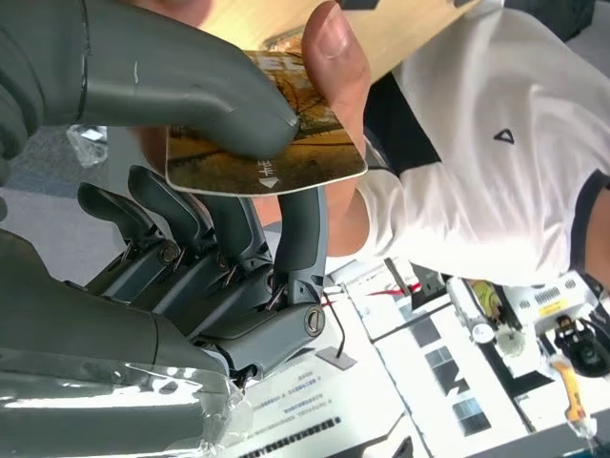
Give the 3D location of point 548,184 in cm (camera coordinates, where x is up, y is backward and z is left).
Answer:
(6.1, -60.3, -33.6)

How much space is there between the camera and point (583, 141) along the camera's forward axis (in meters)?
0.608

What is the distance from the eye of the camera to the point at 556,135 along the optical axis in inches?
23.92

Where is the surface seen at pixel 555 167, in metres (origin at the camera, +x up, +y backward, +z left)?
(0.085, -0.604, -0.347)

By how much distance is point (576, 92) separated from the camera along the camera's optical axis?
0.622m

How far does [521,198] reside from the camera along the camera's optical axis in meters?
0.601

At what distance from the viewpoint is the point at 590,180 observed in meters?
0.598

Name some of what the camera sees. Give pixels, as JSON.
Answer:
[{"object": "gold-brown card", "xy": [294, 168]}]

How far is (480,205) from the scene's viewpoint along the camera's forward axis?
0.609m

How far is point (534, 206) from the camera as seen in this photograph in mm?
601

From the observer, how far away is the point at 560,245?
0.604m
